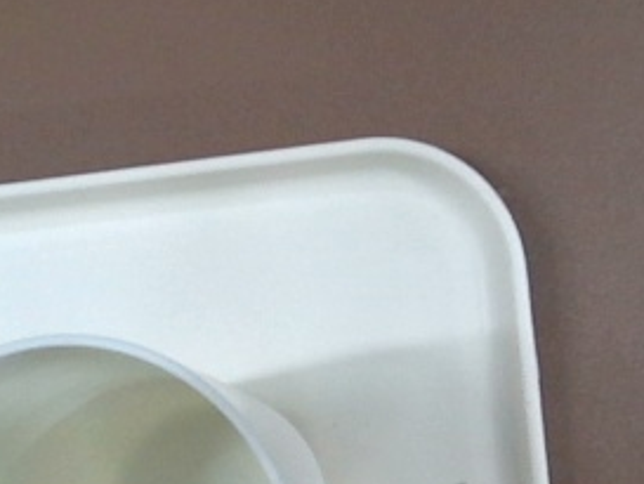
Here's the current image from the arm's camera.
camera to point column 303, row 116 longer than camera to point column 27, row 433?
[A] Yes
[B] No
A
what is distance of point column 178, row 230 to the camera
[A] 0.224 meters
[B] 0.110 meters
A
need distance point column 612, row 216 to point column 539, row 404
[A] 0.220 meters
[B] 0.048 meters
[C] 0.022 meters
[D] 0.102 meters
B
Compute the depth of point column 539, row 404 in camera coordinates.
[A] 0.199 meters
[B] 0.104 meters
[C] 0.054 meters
A
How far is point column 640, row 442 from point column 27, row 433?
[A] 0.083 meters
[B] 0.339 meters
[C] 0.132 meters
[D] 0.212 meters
C
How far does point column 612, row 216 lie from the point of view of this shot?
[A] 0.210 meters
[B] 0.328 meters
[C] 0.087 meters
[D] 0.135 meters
A
